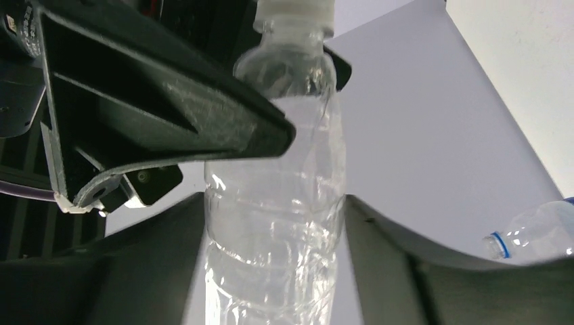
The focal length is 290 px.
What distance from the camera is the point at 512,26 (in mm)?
541

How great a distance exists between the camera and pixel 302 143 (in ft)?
0.343

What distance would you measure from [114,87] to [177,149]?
1.13 inches

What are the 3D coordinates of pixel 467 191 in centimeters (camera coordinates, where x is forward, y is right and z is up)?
(64.8, 40.6, -5.8)

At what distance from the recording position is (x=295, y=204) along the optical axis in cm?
11.0

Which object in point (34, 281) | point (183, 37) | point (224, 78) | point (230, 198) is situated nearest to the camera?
point (34, 281)

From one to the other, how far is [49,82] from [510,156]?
0.791m

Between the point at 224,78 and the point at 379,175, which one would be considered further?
the point at 379,175

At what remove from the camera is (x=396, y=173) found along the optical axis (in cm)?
71.6

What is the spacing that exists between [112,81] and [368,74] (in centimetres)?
81.9

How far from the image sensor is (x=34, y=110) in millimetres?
183

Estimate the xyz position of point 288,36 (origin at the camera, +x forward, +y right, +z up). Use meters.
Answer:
(0.108, 0.001, 0.048)

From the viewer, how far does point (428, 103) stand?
0.741m

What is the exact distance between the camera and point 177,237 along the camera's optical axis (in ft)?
0.355

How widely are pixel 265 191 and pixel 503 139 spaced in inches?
29.27

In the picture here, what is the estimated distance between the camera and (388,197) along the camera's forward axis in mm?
706

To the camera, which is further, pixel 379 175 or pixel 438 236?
pixel 379 175

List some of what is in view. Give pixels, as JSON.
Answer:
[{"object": "white cap", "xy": [294, 10]}]
